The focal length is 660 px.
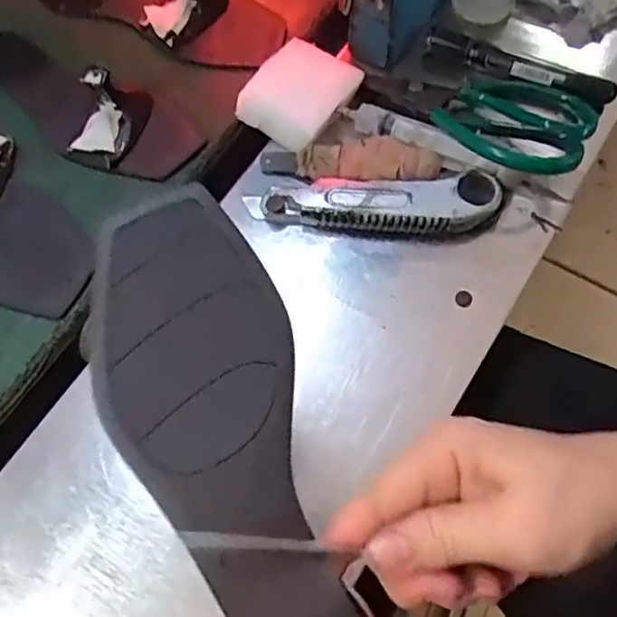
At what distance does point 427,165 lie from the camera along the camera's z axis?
43.0 cm

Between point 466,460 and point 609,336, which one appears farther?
point 609,336

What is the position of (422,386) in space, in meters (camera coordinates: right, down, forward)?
(0.066, 0.046, 0.385)

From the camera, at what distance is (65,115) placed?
0.501 meters

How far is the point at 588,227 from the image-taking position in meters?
1.335

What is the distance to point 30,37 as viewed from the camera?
1.800 feet

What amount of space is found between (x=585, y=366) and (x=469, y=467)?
0.866 feet

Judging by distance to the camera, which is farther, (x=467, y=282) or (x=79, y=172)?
(x=79, y=172)

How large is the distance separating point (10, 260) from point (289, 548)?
0.309 m

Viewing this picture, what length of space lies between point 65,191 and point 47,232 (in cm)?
3.6

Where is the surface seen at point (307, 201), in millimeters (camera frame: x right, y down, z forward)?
(-1, -69, 427)

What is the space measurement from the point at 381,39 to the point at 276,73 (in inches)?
3.31

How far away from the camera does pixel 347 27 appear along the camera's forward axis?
0.486 meters

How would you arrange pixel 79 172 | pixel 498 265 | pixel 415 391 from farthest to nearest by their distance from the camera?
pixel 79 172 → pixel 498 265 → pixel 415 391

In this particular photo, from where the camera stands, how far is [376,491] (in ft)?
0.877

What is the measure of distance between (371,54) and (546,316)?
928 millimetres

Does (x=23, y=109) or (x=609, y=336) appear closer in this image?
(x=23, y=109)

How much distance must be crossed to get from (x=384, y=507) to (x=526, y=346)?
0.899 ft

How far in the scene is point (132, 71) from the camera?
0.525 metres

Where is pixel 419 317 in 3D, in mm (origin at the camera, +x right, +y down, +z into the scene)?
(69, 5, 408)

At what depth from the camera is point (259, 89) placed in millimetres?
452

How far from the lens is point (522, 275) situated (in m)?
0.416

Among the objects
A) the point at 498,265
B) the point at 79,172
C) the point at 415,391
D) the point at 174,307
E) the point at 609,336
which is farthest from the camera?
the point at 609,336
